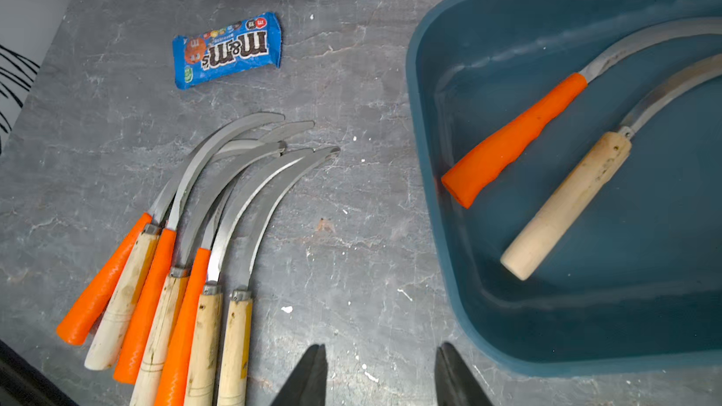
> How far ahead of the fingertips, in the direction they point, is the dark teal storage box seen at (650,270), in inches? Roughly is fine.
5 in.
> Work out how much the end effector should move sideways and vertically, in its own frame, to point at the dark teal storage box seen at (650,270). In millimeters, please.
205 mm right; 62 mm down.
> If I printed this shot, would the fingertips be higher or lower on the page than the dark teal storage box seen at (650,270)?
Lower.
